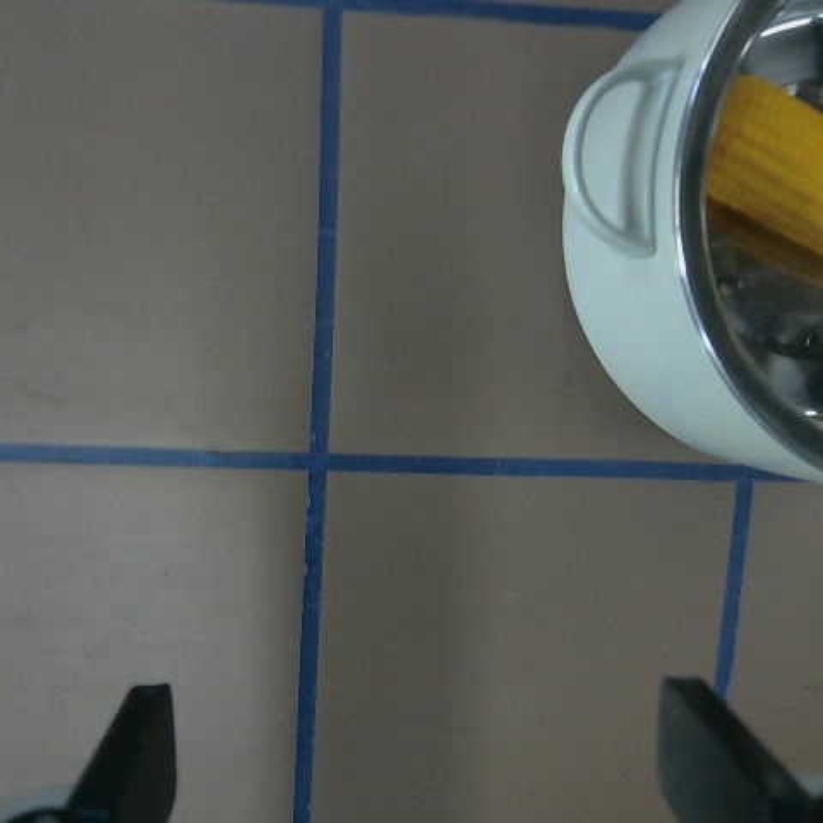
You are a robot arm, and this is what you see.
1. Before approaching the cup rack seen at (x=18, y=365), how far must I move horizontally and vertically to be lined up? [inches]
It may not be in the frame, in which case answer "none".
none
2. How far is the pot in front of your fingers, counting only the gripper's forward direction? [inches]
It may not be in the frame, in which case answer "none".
approximately 7.3 inches
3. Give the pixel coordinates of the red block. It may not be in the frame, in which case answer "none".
none
